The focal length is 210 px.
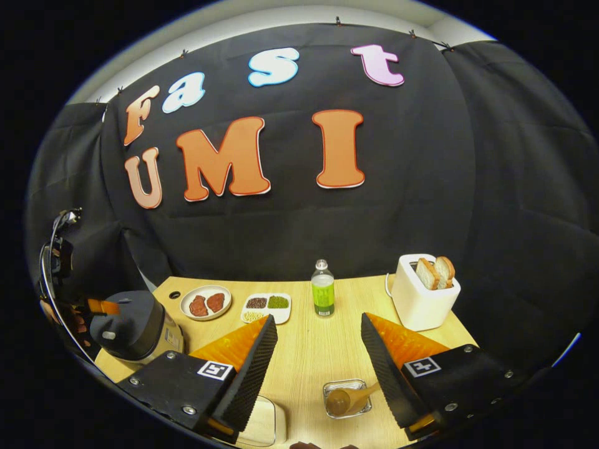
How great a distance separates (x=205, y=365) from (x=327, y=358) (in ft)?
1.437

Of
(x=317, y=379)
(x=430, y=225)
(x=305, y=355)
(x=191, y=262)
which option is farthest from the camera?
(x=191, y=262)

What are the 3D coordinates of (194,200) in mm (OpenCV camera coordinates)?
(-406, -106, 698)

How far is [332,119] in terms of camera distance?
590 mm

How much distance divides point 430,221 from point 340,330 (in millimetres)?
560

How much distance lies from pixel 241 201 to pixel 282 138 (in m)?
0.292

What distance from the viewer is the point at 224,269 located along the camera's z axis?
31.80 inches

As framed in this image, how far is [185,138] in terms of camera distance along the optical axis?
613 millimetres

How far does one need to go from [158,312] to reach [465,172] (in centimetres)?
113.3

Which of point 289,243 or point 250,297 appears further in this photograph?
point 289,243

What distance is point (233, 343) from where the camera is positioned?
0.098 metres

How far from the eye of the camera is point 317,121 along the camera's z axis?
0.596 m

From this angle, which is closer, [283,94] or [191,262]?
[283,94]

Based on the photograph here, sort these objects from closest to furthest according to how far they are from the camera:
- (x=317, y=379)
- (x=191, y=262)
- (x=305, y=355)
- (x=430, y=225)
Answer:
(x=317, y=379) → (x=305, y=355) → (x=430, y=225) → (x=191, y=262)

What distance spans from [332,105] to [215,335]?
0.924 meters

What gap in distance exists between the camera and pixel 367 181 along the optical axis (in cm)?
64.8

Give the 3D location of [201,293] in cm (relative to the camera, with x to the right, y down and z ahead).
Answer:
(-38.6, 30.0, 67.5)

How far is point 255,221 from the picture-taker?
727 mm

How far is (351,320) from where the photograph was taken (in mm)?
504

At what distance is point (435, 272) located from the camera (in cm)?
37.3

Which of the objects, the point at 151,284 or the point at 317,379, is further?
the point at 151,284

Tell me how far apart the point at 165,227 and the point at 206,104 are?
0.611 m

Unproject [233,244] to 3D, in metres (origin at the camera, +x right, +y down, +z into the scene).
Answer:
(-0.265, 0.090, 0.765)
